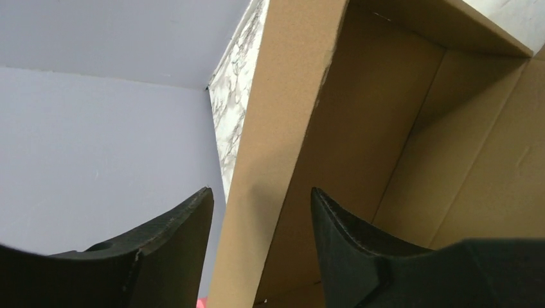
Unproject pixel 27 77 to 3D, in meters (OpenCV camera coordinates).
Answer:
(-0.530, -0.172, 0.591)

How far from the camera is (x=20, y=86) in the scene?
0.577 m

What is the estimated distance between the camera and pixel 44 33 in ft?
1.742

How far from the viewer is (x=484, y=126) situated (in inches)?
8.53

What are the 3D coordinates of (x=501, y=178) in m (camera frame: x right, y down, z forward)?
(0.171, 0.016, 0.207)

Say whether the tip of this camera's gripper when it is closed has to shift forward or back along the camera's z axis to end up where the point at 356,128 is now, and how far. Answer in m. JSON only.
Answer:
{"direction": "forward", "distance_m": 0.069}

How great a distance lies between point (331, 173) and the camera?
0.224m

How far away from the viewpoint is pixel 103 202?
0.571 metres

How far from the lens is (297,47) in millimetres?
124

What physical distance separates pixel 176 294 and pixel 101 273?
0.046 metres

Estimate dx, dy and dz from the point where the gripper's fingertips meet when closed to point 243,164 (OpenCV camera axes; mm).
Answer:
(-11, -14, 14)

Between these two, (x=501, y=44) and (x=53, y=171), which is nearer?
(x=501, y=44)

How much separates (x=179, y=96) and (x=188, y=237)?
2.372ft

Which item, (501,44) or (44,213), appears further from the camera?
(44,213)

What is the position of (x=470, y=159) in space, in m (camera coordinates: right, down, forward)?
(0.159, 0.002, 0.225)

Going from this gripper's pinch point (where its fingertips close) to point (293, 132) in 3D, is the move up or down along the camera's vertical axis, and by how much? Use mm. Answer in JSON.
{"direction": "up", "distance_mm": 30}

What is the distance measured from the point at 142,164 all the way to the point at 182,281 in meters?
0.608

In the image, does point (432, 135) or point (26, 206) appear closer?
point (432, 135)

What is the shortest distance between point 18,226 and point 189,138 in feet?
1.221

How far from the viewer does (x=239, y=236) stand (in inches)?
6.55

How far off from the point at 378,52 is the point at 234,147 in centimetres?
45.0

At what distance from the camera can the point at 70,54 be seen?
0.591 meters

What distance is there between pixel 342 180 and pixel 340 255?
0.156m

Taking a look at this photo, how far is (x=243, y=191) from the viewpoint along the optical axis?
0.164 meters

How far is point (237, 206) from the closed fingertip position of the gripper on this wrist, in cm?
2.8

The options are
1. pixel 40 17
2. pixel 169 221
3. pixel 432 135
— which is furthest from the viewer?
pixel 40 17

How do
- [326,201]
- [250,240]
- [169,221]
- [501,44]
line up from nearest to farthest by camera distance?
[169,221] < [326,201] < [250,240] < [501,44]
